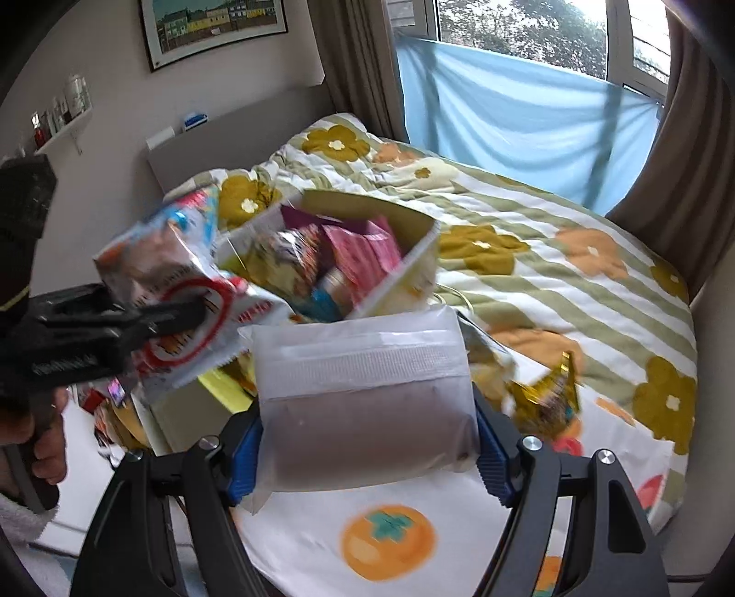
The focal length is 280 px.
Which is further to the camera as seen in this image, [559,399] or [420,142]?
[420,142]

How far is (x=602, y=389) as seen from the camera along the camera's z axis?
0.434 metres

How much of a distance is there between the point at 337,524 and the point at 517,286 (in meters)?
0.632

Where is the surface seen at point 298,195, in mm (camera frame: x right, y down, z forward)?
(-113, -189, 416)

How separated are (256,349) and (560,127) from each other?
1.431 m

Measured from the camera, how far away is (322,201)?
1.342 feet

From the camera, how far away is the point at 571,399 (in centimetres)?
25.9

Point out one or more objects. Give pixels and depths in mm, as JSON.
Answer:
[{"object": "translucent white pouch", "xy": [368, 395], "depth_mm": 87}, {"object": "fruit-print sheet", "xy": [391, 537], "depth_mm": 217}, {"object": "box", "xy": [414, 267], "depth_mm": 282}, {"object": "flowered quilt", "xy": [551, 257], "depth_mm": 680}]

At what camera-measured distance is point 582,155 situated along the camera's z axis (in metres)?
0.843

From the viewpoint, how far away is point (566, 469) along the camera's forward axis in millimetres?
61

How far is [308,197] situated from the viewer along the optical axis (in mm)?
418

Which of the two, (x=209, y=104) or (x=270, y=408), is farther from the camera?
(x=209, y=104)

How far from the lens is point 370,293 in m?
0.286

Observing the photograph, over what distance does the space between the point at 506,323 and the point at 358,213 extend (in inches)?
15.79

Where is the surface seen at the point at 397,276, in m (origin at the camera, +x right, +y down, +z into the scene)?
(0.027, -0.034, 0.262)

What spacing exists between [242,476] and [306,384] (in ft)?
0.123

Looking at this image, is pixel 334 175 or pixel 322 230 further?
pixel 334 175

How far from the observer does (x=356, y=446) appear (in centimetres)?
8.4
